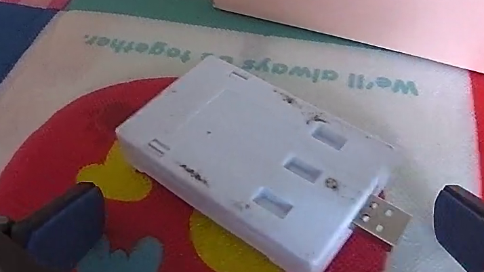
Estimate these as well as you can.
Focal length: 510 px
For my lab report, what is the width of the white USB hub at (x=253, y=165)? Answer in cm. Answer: Probably around 4.2 centimetres.
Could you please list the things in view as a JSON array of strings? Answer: ["white plastic device with a USB plug", "colourful printed cloth", "pale pink object at the top edge", "two dark gripper fingers"]
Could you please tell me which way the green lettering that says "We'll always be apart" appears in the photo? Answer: The lettering appears upside down, but it ends with the word "together" rather than "apart".
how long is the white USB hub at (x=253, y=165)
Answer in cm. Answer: Around 8.2 centimetres, longest side.
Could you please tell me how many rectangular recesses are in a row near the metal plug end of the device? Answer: There are three rectangular recesses in a row near the plug end.
